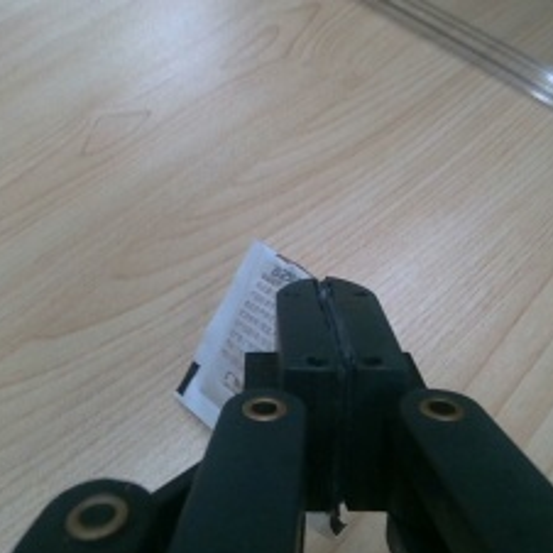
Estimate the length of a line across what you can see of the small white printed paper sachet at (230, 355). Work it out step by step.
Actual size ≈ 4.8 cm
Edge pixels: (198, 416), (284, 257)
Size in pixels = √((284 - 198)² + (416 - 257)²) = 181 px
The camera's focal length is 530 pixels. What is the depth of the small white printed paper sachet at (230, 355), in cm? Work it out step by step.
Depth = focal length × actual size / size in pixels = 530 × 4.8 / 181 = 14.1 cm
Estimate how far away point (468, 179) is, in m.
0.190
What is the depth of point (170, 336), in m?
0.160
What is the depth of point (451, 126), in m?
0.203
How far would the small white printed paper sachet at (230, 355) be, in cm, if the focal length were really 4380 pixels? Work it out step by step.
Depth = focal length × actual size / size in pixels = 4380 × 4.8 / 181 = 116.2 cm
